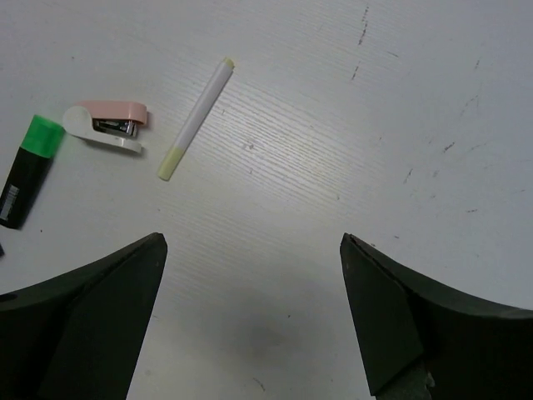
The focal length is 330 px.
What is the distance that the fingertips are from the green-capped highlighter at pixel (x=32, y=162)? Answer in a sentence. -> It's 254 millimeters.
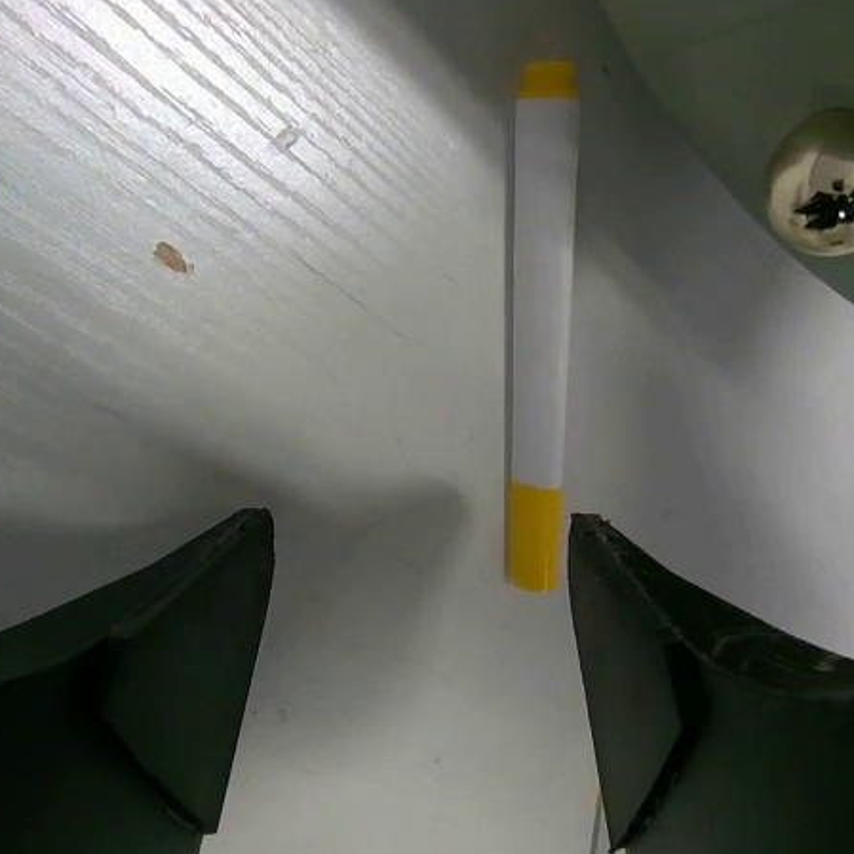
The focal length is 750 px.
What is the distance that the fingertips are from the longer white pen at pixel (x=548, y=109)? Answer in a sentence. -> It's 88 millimeters.
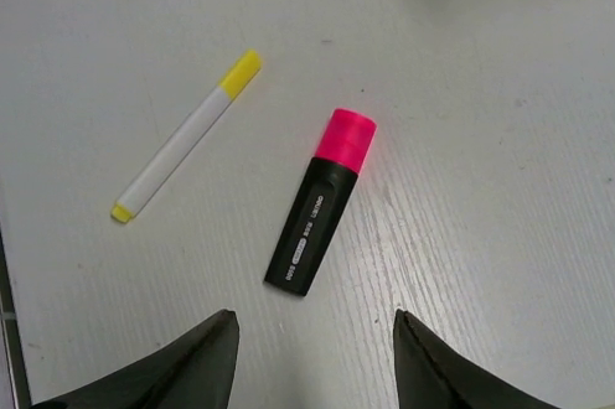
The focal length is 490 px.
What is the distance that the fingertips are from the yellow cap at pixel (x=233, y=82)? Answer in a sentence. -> It's 183 millimeters.
